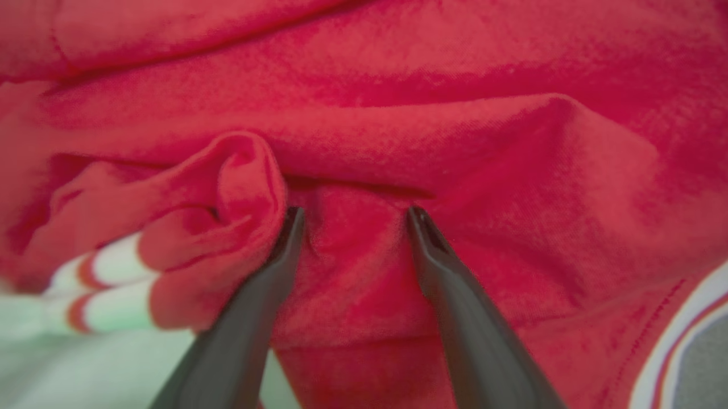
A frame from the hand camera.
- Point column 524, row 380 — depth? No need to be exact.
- around 0.05m
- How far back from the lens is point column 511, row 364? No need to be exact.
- around 0.05m
